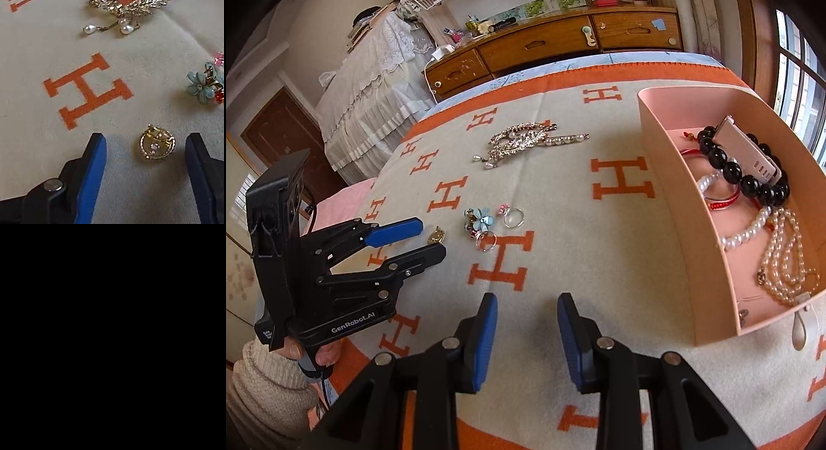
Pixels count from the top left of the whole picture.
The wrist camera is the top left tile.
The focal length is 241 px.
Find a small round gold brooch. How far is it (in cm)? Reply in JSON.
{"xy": [157, 147], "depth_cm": 12.7}
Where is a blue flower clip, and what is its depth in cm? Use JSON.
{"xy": [200, 83], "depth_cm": 13.9}
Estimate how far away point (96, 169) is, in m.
0.10
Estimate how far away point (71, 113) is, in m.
0.14
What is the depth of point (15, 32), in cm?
19.3
